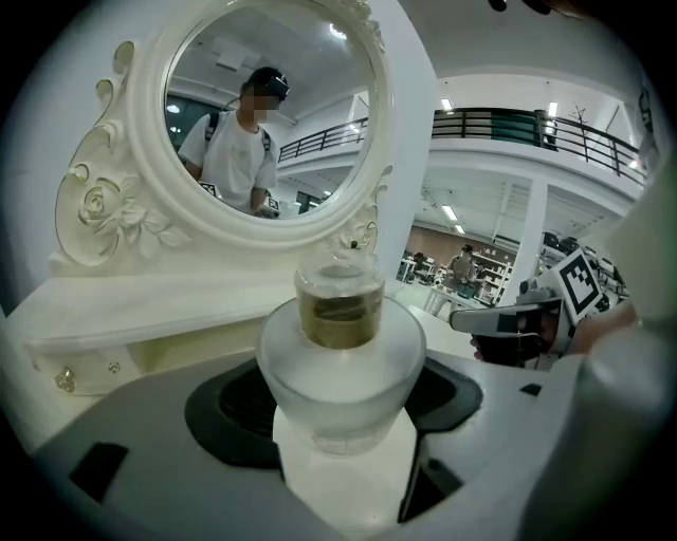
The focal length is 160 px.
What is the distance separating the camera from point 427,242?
5334mm

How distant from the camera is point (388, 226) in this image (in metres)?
0.55

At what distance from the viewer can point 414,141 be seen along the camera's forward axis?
498 millimetres

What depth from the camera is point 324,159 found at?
11.459 feet

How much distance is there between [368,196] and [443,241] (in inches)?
231.43

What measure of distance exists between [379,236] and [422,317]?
12.11 inches

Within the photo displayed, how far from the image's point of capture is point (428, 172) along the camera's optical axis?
255.5 cm

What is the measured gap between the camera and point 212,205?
179 mm

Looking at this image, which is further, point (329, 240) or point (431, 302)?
point (431, 302)

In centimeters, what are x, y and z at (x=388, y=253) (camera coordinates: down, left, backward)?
(-6.8, -19.9, -61.9)

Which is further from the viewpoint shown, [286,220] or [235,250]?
[286,220]

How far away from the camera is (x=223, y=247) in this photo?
213 mm

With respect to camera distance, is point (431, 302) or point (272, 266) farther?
point (431, 302)

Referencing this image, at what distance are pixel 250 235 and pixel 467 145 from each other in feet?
10.00

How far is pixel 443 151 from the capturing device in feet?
6.38

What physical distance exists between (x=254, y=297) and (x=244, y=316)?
3.7cm

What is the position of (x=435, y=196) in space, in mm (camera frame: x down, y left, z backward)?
(-1992, -2579, -3675)
